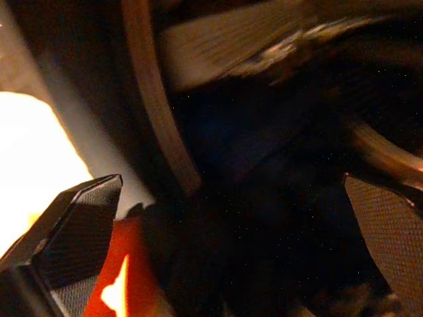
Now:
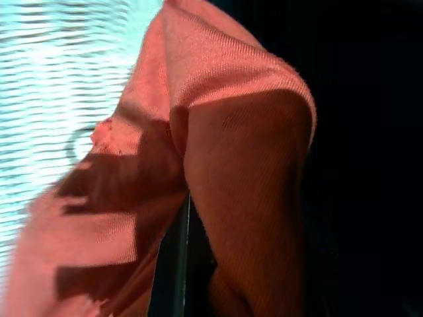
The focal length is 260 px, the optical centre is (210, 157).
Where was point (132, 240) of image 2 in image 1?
out of view
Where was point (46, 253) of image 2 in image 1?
out of view
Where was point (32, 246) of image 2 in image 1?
out of view
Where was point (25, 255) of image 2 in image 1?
out of view
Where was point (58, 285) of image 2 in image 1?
out of view
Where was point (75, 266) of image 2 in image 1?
out of view
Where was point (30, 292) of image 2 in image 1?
out of view
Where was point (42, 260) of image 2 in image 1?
out of view
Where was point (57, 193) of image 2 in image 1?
out of view
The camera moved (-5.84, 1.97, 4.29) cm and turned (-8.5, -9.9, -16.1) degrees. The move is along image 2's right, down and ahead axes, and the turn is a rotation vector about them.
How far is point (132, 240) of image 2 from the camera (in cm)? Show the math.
In image 1: out of view, so can't triangulate
Estimated depth ≈ 12.6 cm
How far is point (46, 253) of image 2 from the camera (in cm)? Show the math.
In image 1: out of view, so can't triangulate
Estimated depth ≈ 12.9 cm
